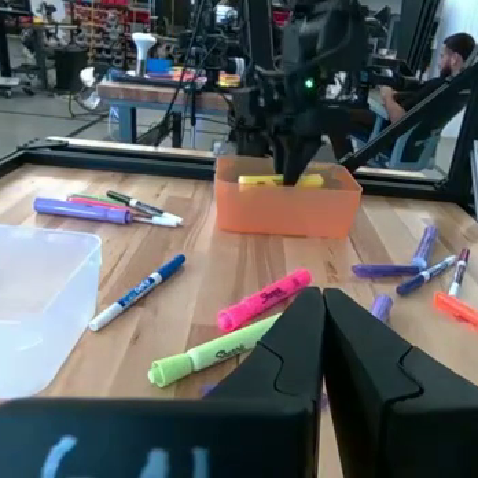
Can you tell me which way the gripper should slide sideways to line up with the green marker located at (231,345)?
Left.
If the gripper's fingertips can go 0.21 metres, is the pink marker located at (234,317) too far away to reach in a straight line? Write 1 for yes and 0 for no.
1
